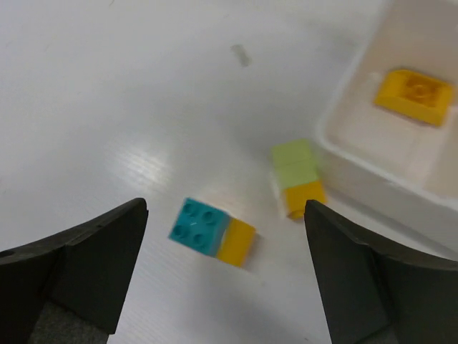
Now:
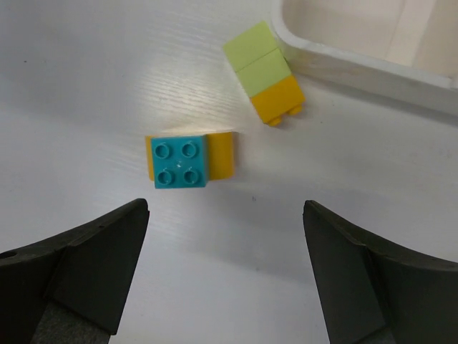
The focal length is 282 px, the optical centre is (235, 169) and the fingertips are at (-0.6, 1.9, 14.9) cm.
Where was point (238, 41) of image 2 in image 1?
[283, 148]
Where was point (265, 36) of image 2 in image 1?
[304, 149]
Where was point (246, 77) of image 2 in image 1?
[283, 173]
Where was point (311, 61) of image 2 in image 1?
[337, 168]
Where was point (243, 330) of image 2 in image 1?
out of view
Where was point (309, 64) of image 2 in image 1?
[335, 172]
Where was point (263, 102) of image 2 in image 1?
[292, 195]
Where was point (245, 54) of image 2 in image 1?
[286, 157]
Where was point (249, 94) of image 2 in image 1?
[281, 188]
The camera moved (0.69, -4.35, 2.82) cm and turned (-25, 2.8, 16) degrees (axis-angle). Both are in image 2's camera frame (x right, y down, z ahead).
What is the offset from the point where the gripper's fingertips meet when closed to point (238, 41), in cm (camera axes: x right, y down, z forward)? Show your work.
Same point in image 1: (283, 148)
Lens distortion: small
With the camera's turn undone = (283, 148) rotated by (25, -2.8, -16) degrees = (247, 0)
Shift in y = 0 − 41 = -41 px
Pixels from centre = 0 − 169 = -169 px
Depth = (focal length × move down − pixels from centre × move ahead) / shift = (282 × (-4.35) − (-169) × 2.82) / (-41) = (-1226.7 − (-476.58)) / (-41) = -750.12 / (-41) = 18.3 cm
Right of the camera = (x − centre x) × depth / focal length = (238 − 235) × 18.3 / 282 = 0.2 cm
Down from the camera = (y − centre y) × depth / focal length = (41 − 169) × 18.3 / 282 = -8.3 cm
Offset = (right, down, depth) − fingertips = (0.2, -8.3, 18.3) − (-0.6, 1.9, 14.9) = (0.8, -10.2, 3.4) cm
Between the fingers? no
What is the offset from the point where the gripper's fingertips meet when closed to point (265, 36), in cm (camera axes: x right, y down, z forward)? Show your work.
Same point in image 1: (304, 149)
Lens distortion: small
With the camera's turn undone = (304, 149) rotated by (25, -2.8, -16) degrees = (271, -5)
Shift in y = -5 − 36 = -41 px
Pixels from centre = -5 − 169 = -174 px
Depth = (focal length × move down − pixels from centre × move ahead) / shift = (282 × (-4.35) − (-174) × 2.82) / (-41) = (-1226.7 − (-490.68)) / (-41) = -736.02 / (-41) = 18.0 cm
Right of the camera = (x − centre x) × depth / focal length = (265 − 235) × 18.0 / 282 = 1.9 cm
Down from the camera = (y − centre y) × depth / focal length = (36 − 169) × 18.0 / 282 = -8.5 cm
Offset = (right, down, depth) − fingertips = (1.9, -8.5, 18.0) − (-0.6, 1.9, 14.9) = (2.5, -10.4, 3.1) cm
Between the fingers? no
